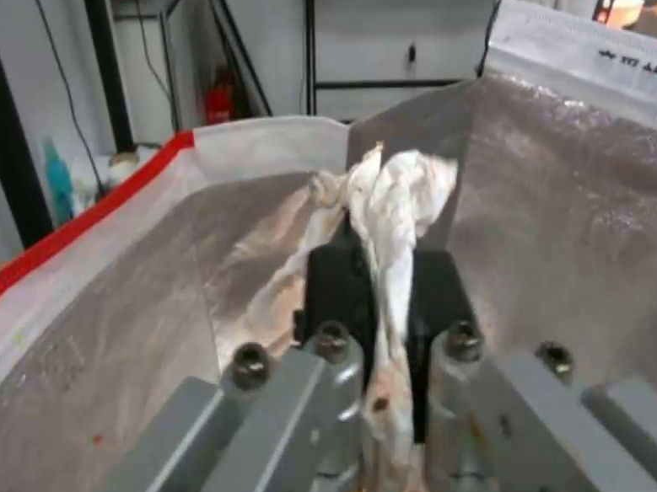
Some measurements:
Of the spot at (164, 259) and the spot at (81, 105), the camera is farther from the spot at (81, 105).
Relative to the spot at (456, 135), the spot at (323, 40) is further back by 247.4 cm.
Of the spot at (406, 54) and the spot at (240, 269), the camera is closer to the spot at (240, 269).
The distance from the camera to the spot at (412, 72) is 294.2 cm.
